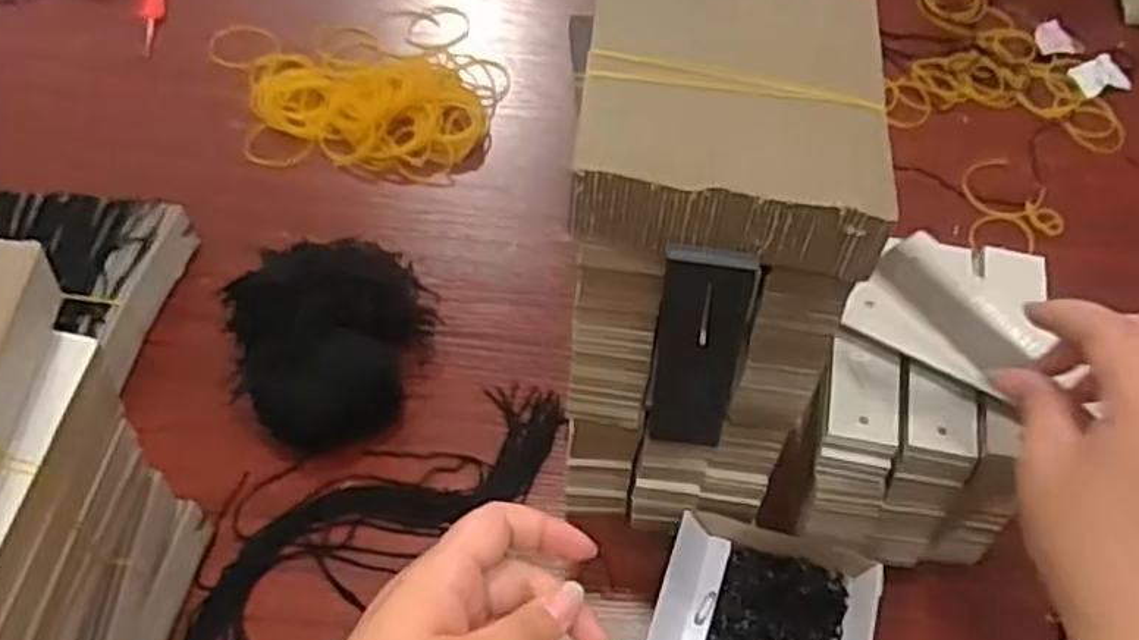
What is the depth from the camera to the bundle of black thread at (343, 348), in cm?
52.5
